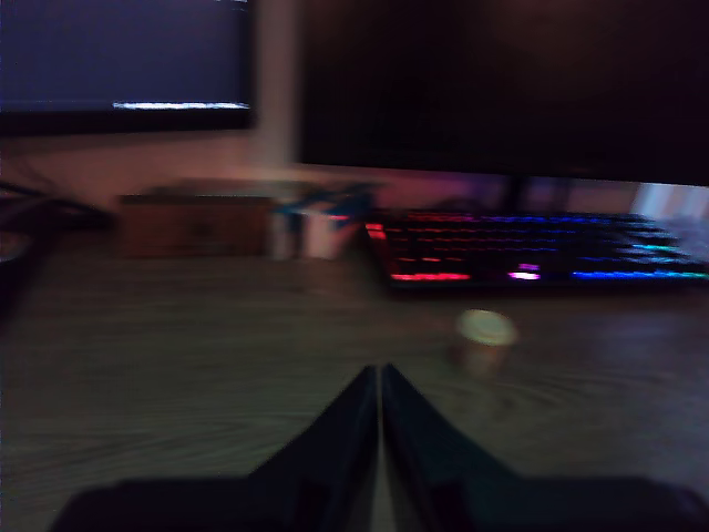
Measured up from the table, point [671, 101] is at eighteen centimetres.
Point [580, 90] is nineteen centimetres above the table.
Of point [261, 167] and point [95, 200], point [95, 200] is lower.
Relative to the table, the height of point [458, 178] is six centimetres.
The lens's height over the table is twenty-three centimetres.
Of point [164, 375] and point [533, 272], point [533, 272] is higher.
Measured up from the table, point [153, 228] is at three centimetres.
